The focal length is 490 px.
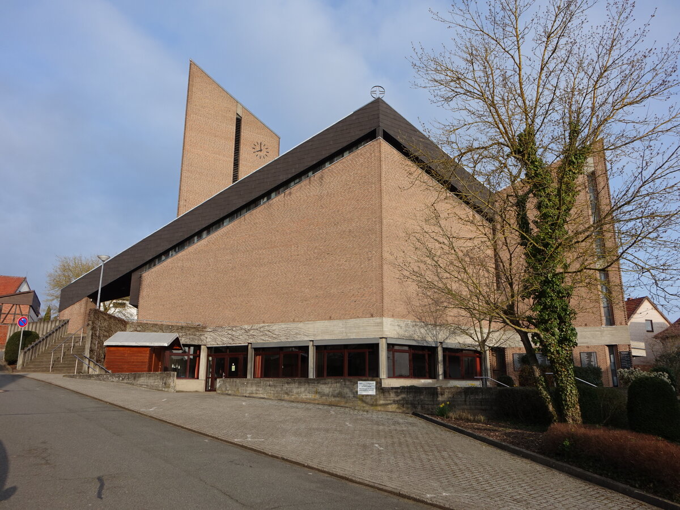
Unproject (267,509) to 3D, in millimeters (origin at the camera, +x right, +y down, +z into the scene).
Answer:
(-956, 3364, 6508)

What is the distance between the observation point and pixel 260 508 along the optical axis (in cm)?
653

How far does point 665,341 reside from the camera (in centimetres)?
3516

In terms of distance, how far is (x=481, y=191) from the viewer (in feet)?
42.1

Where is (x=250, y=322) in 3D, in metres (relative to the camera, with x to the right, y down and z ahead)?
(-5.19, 3.88, 28.41)

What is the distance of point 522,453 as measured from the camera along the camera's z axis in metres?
10.4

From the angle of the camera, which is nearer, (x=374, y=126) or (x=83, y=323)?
(x=374, y=126)

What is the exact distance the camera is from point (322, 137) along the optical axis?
2825 cm

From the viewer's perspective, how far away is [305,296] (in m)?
26.2

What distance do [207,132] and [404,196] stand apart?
26.1 metres

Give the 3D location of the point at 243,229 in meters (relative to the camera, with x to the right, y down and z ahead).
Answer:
(-6.05, -1.62, 30.80)

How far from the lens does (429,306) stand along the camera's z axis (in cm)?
2542

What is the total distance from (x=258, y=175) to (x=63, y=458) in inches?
931

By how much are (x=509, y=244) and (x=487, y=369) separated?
632 inches

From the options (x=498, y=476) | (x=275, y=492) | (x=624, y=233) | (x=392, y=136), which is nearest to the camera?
(x=275, y=492)

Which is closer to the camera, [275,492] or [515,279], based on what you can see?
[275,492]

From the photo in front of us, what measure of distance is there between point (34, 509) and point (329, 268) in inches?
784

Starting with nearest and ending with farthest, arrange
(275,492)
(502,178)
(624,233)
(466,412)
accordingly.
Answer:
(275,492), (624,233), (502,178), (466,412)

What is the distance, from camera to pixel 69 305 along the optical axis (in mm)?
37688

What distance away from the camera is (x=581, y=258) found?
1341cm

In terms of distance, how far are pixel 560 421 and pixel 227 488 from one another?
8.27m

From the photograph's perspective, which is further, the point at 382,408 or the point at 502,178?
the point at 382,408

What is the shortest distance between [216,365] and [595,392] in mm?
22356
